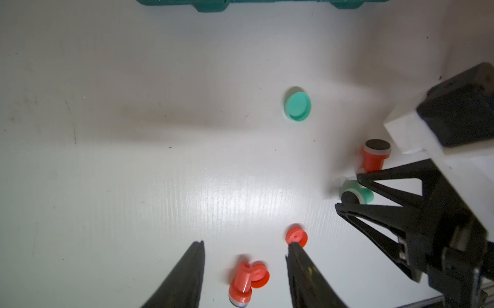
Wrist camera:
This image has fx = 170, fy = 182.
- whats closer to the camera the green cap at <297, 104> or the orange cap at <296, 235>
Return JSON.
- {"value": "green cap"}
